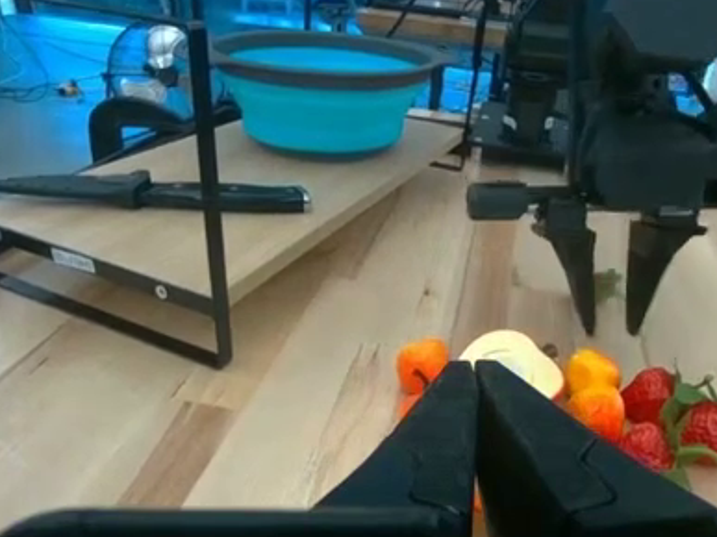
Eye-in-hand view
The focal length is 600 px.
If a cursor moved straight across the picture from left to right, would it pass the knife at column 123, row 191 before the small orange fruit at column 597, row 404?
Yes.
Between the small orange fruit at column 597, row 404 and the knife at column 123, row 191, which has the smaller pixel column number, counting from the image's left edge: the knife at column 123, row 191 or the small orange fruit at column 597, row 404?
The knife.
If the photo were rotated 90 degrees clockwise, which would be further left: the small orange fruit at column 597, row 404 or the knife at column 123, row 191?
The small orange fruit.
